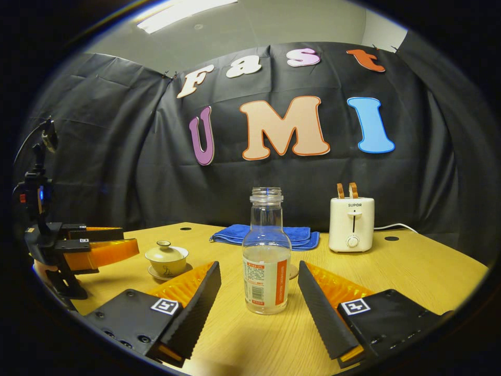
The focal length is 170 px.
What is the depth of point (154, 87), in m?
0.857
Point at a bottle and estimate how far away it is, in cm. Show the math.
Position in the image: (267, 247)
Edges: (242, 250), (290, 250)
Apparent size = 290 − 242 = 48 px
True size ≈ 5.3 cm
Depth = focal length × true size ÷ apparent size = 170 × 5.3 ÷ 48 = 18.8 cm
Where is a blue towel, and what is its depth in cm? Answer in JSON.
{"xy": [230, 235], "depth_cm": 56.9}
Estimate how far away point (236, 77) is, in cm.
73.4
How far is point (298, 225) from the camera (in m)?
0.657
